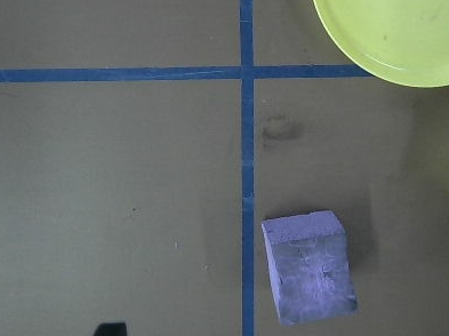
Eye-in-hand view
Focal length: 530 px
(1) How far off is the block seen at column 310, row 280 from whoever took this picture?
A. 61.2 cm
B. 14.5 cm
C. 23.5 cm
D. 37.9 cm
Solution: D
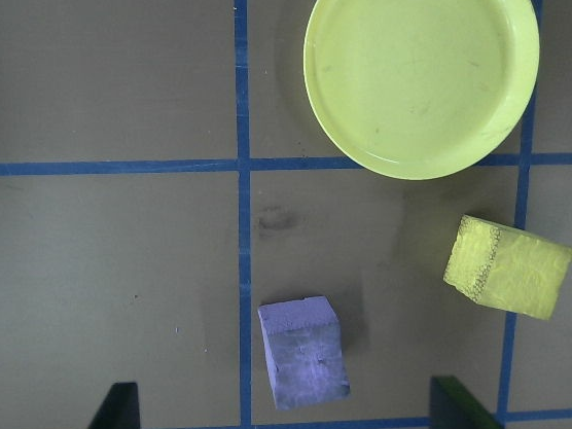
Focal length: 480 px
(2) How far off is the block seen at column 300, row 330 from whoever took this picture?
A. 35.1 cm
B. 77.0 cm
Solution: A
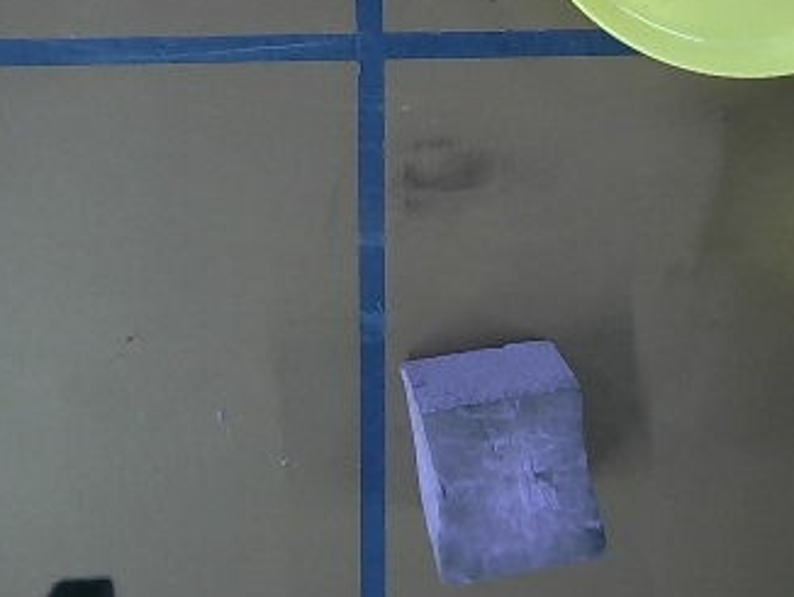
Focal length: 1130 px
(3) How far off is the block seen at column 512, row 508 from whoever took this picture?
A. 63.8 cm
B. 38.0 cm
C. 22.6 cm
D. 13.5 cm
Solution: B
